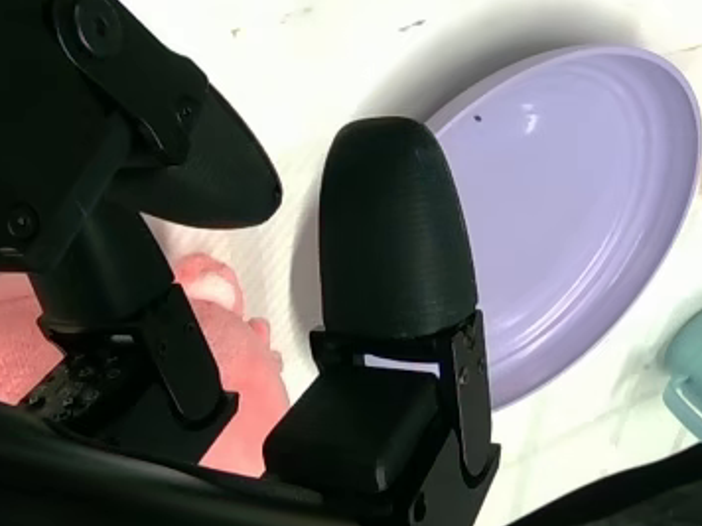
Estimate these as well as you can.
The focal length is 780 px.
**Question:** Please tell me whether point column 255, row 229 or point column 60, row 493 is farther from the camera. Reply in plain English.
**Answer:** Point column 255, row 229.

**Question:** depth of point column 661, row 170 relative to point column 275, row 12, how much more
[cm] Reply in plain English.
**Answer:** Around 11.7 centimetres, I think.

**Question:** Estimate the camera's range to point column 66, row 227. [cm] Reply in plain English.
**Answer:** 8.5 centimetres, roughly.

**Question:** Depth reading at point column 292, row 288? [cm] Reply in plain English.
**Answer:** Around 32.4 centimetres.

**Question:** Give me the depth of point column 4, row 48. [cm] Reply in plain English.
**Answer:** 7.9 centimetres or so.

